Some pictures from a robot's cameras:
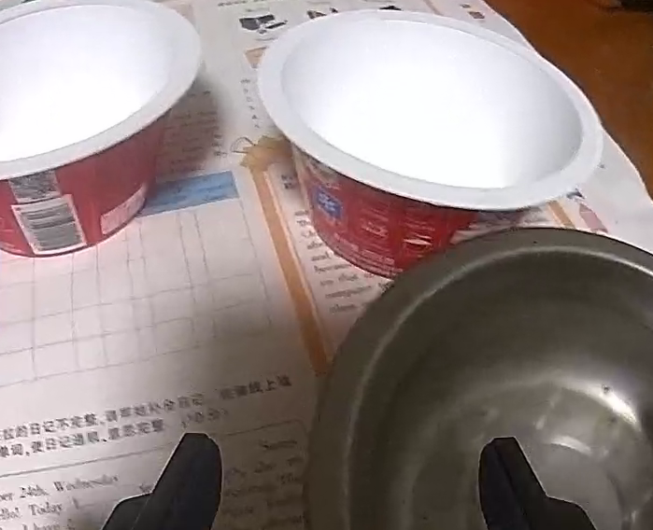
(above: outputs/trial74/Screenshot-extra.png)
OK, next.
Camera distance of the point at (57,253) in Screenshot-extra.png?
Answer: About 7.0 inches
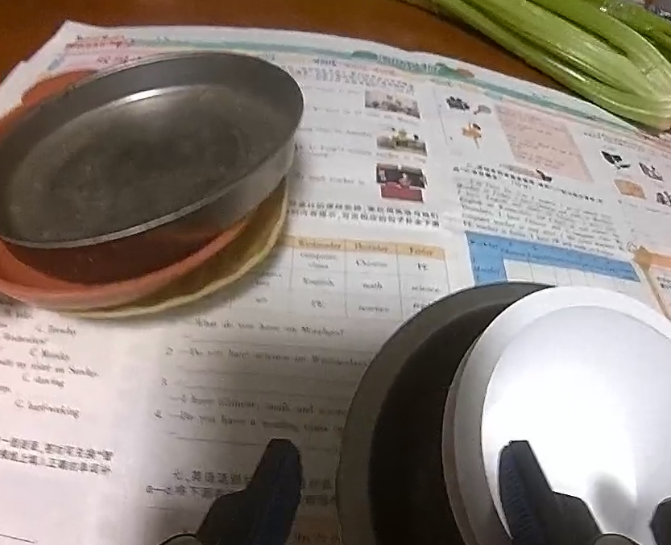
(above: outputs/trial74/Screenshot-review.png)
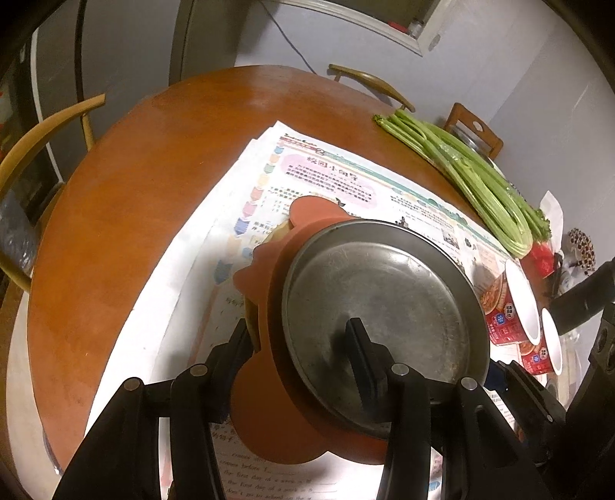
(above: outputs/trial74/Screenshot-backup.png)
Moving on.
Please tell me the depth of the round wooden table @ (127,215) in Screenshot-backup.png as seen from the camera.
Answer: About 5.7 inches
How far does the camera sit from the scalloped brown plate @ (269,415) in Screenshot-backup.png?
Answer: About 3.2 inches
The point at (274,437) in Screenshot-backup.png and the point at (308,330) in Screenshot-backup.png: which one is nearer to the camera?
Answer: The point at (274,437) in Screenshot-backup.png
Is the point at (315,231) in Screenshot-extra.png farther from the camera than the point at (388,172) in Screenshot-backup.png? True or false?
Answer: False
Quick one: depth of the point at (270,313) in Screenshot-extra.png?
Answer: About 6.9 inches
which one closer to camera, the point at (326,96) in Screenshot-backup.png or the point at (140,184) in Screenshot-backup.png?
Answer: The point at (140,184) in Screenshot-backup.png
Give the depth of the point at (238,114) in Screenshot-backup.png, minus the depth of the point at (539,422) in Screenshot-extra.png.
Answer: 4.0 inches
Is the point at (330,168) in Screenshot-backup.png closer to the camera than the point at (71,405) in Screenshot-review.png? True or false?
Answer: False
